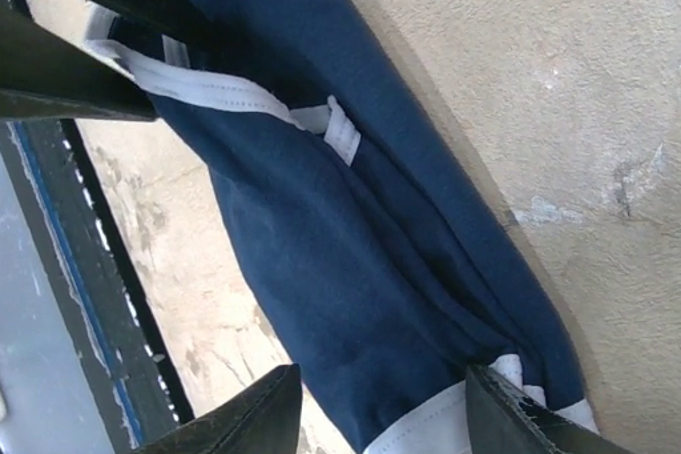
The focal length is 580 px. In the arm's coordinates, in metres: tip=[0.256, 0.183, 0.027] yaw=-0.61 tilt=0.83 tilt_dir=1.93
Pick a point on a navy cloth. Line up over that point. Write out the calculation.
Navy cloth: at (397, 288)
Going straight down, the gripper lands at: (394, 369)
Error right in the picture ≈ 0.000 m
Error up in the picture ≈ 0.022 m
Picture right, in the arm's axes = (cos(yaw), sin(yaw)) = (cos(-0.61), sin(-0.61)) = (0.820, -0.573)
Picture up, in the arm's axes = (-sin(yaw), cos(yaw)) = (0.573, 0.820)
Move = error right × picture right + error up × picture up = 0.000 × (0.820, -0.573) + 0.022 × (0.573, 0.820) = (0.013, 0.018) m
New position = tip + move = (0.256, 0.183) + (0.013, 0.018) = (0.269, 0.201) m
Length of the move = √(0.013² + 0.018²) = 0.022 m
Already lined up (within 0.02 m)? 0.022 ≥ 0.02, so no
